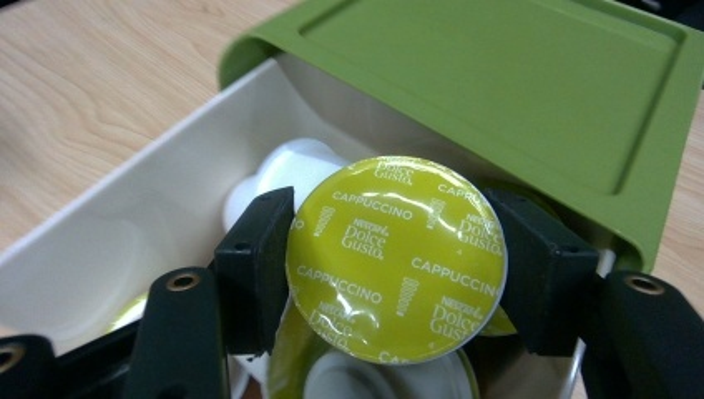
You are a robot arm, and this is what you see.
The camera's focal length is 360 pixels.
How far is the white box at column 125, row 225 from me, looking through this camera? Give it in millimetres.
I'd say 120mm.

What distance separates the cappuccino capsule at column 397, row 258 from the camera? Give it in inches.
3.3in.

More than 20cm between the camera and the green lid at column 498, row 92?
No.

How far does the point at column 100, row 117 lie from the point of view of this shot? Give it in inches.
Estimated at 10.7in.

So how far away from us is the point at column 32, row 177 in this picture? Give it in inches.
It's roughly 9.5in from the lens.

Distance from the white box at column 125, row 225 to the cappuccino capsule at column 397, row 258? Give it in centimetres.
Roughly 9.4cm.

